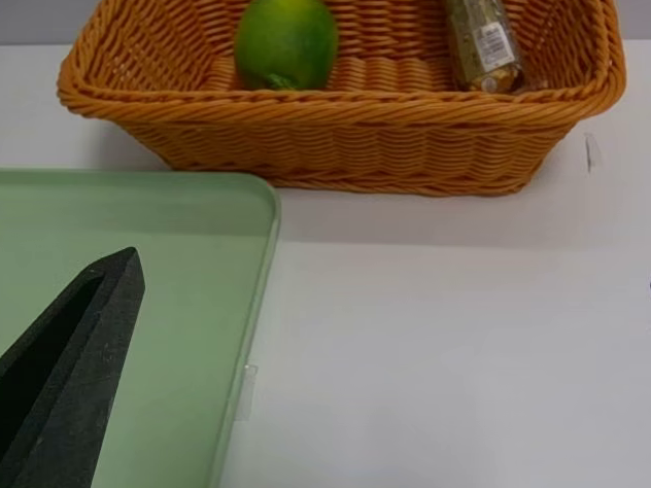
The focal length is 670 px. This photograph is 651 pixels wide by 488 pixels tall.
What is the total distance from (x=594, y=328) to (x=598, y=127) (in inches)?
6.51

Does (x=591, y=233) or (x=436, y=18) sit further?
(x=436, y=18)

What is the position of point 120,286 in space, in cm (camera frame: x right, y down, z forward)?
(-3.5, 0.7, 11.4)

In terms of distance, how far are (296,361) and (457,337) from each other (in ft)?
0.273

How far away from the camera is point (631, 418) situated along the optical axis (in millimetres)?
297

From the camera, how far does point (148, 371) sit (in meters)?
0.339

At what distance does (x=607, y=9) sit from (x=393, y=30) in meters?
0.159

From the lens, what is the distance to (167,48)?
46.3 cm

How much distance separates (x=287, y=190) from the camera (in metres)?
0.425

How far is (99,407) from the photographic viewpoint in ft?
0.341

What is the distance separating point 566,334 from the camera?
332mm

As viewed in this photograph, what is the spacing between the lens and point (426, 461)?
292 mm

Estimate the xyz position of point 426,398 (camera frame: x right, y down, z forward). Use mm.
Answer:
(48, 74, 314)

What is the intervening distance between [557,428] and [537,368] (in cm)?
3.3

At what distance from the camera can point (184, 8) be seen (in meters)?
0.483

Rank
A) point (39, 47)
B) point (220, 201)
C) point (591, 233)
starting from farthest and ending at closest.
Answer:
point (39, 47)
point (220, 201)
point (591, 233)

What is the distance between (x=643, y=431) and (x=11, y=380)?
28.1 cm

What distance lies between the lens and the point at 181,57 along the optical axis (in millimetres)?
476

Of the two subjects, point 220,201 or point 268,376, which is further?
point 220,201

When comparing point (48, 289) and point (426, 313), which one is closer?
point (426, 313)

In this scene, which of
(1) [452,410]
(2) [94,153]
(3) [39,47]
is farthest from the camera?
(3) [39,47]

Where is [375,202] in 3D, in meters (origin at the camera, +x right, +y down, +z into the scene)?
(0.031, -0.025, 0.413)

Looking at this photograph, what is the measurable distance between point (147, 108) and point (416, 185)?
0.515ft
